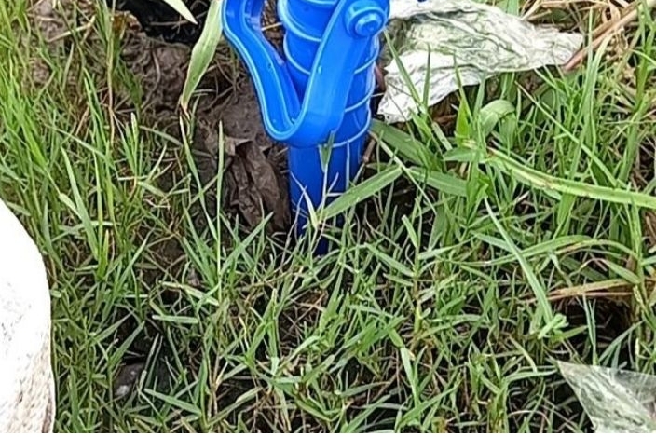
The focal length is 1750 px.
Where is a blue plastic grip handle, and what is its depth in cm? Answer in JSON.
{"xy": [328, 56], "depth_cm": 81.9}
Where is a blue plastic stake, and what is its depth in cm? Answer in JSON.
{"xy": [322, 40], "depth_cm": 82.0}
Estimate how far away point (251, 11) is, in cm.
86.8
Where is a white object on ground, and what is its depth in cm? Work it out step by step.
Location: (459, 47)
Edge pixels: (387, 66), (582, 36)
Span in pixels = sqrt((582 - 387)^2 + (66 - 36)^2) = 197 px
Actual span: about 10.0 cm
Depth = focal length * actual span / span in pixels = 1750 * 10.0 / 197 = 88.8 cm
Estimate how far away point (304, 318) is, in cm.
87.3
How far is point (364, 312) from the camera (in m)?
0.85
